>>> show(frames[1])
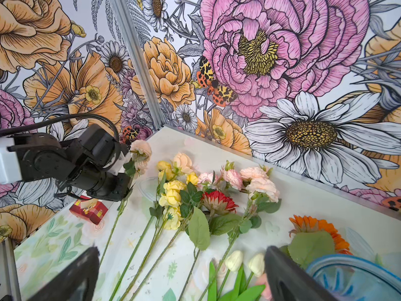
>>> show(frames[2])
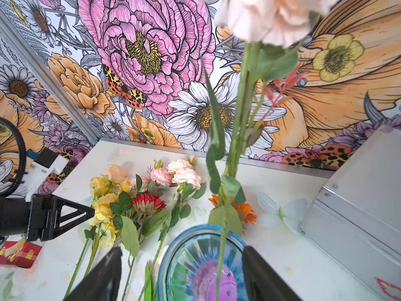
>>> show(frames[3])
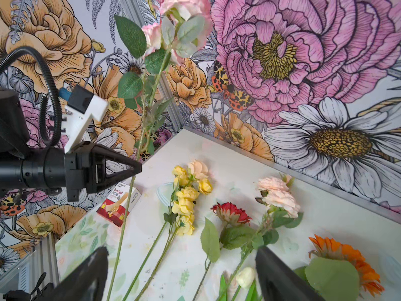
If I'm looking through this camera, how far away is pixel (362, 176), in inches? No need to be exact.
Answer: 16
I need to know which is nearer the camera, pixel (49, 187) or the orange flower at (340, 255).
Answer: pixel (49, 187)
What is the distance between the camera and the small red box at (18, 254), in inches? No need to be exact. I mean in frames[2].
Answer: 15
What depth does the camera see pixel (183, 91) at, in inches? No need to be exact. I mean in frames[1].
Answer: 25
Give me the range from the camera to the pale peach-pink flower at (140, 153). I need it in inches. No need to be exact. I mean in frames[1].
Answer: 19
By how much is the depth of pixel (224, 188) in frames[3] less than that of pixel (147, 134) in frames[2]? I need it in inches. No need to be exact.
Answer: 4
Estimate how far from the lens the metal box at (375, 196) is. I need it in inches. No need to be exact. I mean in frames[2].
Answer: 9
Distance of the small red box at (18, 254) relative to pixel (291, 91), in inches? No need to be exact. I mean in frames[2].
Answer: 30
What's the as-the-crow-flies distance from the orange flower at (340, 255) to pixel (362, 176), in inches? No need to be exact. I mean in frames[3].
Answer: 7
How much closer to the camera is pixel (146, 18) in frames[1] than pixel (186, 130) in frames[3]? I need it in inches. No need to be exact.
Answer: 10
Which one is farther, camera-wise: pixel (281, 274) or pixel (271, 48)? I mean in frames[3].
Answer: pixel (271, 48)
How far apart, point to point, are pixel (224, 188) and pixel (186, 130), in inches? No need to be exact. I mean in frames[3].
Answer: 14
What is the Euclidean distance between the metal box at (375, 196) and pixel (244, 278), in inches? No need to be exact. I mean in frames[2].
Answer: 10
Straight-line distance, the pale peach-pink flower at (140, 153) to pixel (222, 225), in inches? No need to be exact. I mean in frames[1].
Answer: 12
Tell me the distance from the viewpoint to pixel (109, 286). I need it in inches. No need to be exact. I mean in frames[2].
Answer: 3
